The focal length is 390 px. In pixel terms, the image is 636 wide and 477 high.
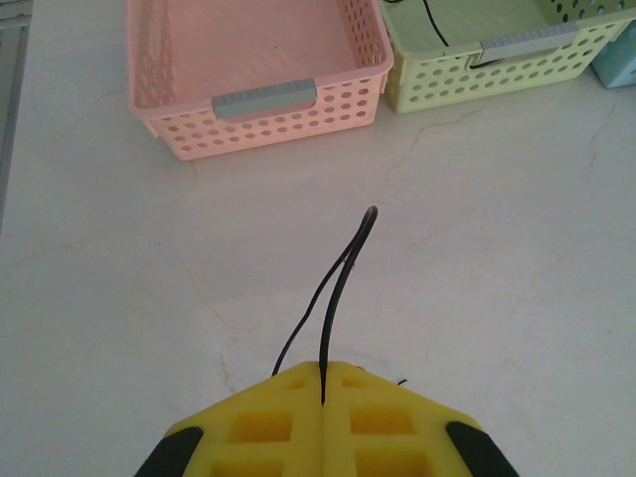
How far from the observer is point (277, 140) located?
0.367 m

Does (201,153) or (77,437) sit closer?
(77,437)

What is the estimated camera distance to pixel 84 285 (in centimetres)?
33.3

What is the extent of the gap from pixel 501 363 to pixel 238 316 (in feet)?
0.680

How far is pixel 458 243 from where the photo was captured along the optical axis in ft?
1.087

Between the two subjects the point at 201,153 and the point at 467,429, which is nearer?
the point at 467,429

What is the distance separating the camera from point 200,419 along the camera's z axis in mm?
67

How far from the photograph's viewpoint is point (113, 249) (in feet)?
1.127

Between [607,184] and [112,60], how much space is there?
0.514 meters

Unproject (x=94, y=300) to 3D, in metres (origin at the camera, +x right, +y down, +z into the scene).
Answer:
(-0.189, 0.053, 0.327)

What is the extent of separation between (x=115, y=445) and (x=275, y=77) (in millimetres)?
355

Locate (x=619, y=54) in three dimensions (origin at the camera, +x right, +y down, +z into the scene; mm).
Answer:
(274, -167, 353)

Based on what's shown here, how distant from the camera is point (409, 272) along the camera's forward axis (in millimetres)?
324

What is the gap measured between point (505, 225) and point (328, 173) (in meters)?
0.162

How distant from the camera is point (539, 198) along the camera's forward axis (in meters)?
0.344

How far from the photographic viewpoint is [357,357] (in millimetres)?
302

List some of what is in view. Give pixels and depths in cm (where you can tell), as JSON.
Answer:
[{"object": "pink basket", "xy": [263, 98], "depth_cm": 29.4}, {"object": "thin black cable", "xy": [344, 273]}]

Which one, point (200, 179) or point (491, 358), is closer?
point (491, 358)
